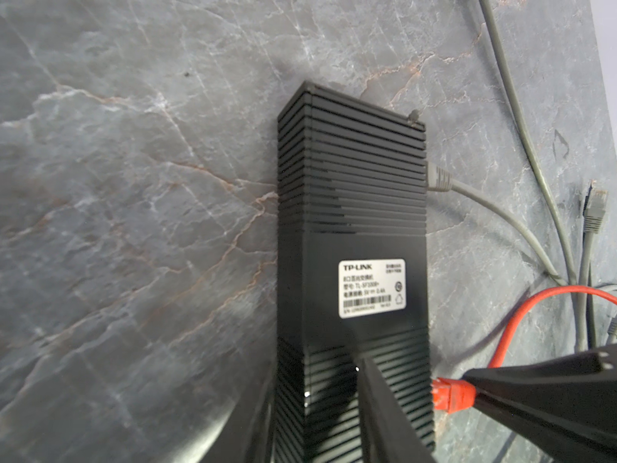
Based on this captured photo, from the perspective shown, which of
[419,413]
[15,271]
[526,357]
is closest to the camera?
[15,271]

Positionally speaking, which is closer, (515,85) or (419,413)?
(419,413)

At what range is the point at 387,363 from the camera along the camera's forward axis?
4.10 inches

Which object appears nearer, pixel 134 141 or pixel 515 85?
pixel 134 141

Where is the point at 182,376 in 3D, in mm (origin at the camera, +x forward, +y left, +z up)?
(93, 44, -48)

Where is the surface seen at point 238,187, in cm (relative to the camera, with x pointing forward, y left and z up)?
(10.6, 2.8, 1.7)

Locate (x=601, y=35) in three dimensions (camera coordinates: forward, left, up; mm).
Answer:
(395, -456, 286)

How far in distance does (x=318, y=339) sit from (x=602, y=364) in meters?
0.142

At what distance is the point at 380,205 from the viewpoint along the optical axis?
0.107 meters

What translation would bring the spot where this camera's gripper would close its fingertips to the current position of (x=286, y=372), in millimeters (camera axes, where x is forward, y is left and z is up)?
(3, 9, 1)

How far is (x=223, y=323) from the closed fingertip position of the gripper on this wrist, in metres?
0.038

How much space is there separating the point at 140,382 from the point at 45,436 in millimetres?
24

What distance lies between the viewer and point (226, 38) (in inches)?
4.18

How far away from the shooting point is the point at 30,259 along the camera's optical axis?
2.99 inches

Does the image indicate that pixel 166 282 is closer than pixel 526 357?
Yes

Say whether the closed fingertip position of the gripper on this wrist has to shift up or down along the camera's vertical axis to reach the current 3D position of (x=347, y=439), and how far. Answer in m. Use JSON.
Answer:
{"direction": "down", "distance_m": 0.020}

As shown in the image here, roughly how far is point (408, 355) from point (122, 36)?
0.155 metres

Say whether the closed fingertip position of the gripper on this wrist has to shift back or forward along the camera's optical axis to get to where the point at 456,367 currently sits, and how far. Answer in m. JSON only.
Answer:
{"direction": "forward", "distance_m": 0.076}

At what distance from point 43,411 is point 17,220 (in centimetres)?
5.1

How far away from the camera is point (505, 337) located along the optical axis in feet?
0.644

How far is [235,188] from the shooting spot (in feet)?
0.346

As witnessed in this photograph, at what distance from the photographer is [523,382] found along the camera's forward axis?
126 millimetres

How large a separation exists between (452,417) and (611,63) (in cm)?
57.2

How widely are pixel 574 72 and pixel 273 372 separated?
48.3cm

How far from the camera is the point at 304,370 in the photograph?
0.088 meters

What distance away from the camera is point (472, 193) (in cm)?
17.8

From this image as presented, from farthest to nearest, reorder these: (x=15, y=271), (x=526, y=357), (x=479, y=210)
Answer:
1. (x=526, y=357)
2. (x=479, y=210)
3. (x=15, y=271)
